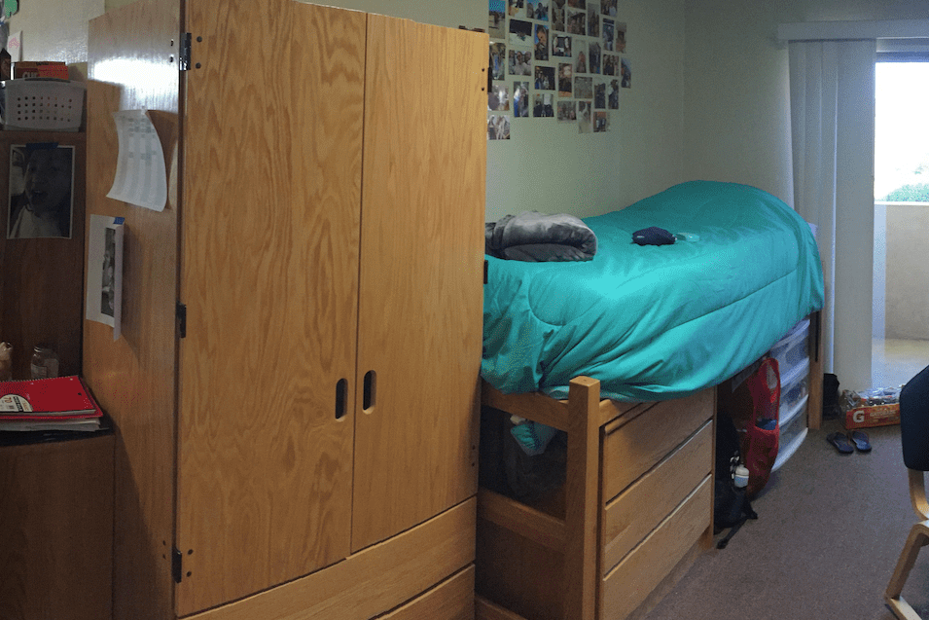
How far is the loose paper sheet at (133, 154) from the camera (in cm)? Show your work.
Endpoints: (144, 110), (136, 205)
Actual size ≈ 21.7 cm
Apparent size = √((144 − 136)² + (205 − 110)²) = 95 px
Focal length ≈ 1110 px
Distance = focal length × actual size ÷ apparent size = 1110 × 21.7 ÷ 95 = 253.5 cm
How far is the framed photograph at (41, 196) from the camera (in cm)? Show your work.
Endpoints: (41, 142), (41, 237)
Actual size ≈ 25.1 cm
Apparent size = 237 − 142 = 95 px
Distance = focal length × actual size ÷ apparent size = 1110 × 25.1 ÷ 95 = 293.3 cm
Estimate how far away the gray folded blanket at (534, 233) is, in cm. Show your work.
Endpoints: (486, 236), (596, 237)
Actual size ≈ 35.0 cm
Apparent size = √((596 − 486)² + (237 − 236)²) = 110 px
Distance = focal length × actual size ÷ apparent size = 1110 × 35.0 ÷ 110 = 353.2 cm
